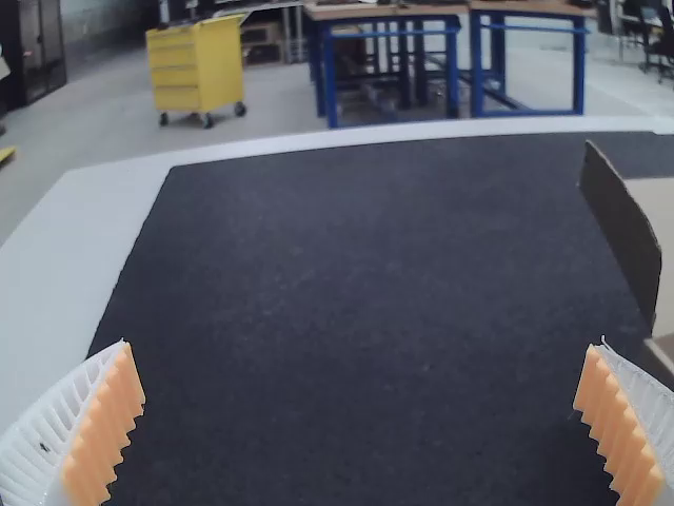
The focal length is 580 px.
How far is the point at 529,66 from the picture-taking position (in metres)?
5.890

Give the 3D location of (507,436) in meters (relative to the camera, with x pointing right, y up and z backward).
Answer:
(0.096, -0.115, -0.362)

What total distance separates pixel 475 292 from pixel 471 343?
0.079 meters

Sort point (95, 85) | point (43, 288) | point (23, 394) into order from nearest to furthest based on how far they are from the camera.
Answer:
point (23, 394), point (43, 288), point (95, 85)

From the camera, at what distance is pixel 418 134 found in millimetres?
1005

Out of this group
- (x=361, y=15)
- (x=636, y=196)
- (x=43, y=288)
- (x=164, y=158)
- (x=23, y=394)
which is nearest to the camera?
(x=636, y=196)

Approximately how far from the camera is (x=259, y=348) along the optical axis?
46.9cm

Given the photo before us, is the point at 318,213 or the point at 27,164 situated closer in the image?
the point at 318,213

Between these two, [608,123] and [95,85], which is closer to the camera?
[608,123]

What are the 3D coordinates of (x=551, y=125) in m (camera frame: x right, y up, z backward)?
(0.362, 0.264, -1.041)

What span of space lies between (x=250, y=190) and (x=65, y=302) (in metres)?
0.327

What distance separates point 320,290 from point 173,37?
4330mm

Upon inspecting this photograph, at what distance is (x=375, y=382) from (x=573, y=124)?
82.8cm

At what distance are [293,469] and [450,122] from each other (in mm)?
846

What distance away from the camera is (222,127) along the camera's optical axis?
4380mm

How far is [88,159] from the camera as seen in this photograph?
3.980 metres

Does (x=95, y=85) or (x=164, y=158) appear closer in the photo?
(x=164, y=158)

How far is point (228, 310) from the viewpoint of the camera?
52.3 cm

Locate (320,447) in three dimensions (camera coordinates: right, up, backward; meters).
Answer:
(-0.028, -0.121, -0.367)

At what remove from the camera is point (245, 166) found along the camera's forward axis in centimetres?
89.8

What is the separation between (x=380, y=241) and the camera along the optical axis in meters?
0.631

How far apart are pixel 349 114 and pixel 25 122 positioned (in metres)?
4.710

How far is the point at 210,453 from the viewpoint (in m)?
0.362
